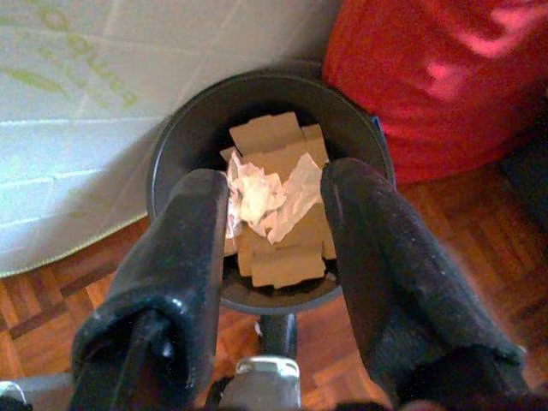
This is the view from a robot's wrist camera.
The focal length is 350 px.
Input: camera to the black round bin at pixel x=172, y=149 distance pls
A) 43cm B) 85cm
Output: A) 43cm
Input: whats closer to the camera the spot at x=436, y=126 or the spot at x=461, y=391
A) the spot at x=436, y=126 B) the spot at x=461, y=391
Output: B) the spot at x=461, y=391
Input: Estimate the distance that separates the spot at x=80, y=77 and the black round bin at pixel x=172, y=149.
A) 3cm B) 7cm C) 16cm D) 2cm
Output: C) 16cm
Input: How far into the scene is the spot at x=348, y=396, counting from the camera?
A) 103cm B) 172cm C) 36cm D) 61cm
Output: D) 61cm
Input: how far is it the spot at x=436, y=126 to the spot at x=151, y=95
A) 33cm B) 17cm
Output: A) 33cm
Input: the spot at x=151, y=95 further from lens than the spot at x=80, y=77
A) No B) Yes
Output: B) Yes
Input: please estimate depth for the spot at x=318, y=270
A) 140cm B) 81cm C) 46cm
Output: C) 46cm
